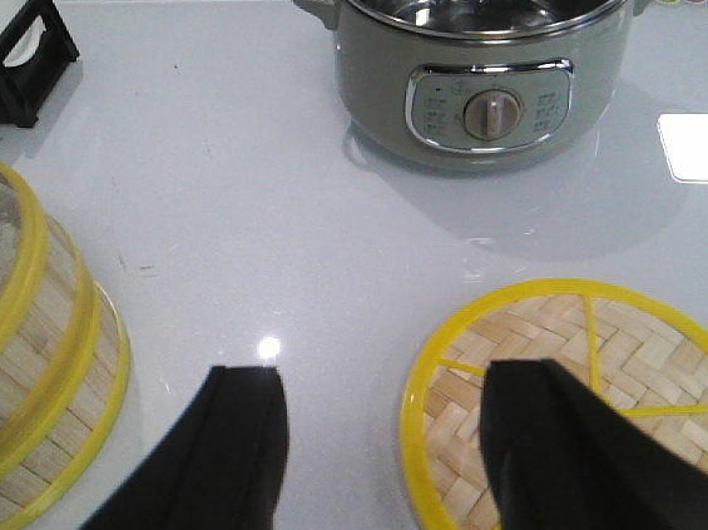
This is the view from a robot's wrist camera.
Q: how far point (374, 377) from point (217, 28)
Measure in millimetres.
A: 468 mm
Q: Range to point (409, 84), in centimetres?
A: 44.2 cm
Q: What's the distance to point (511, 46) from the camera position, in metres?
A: 0.406 m
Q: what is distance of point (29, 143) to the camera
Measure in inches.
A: 23.3 in
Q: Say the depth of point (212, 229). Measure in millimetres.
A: 509 mm
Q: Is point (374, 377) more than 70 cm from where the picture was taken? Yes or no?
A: no
